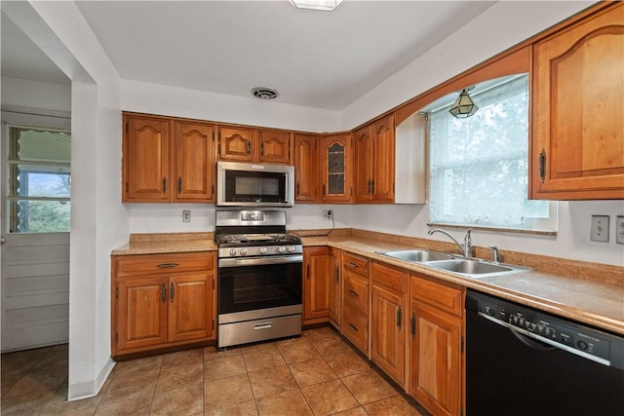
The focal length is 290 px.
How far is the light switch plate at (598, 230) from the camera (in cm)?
141.8
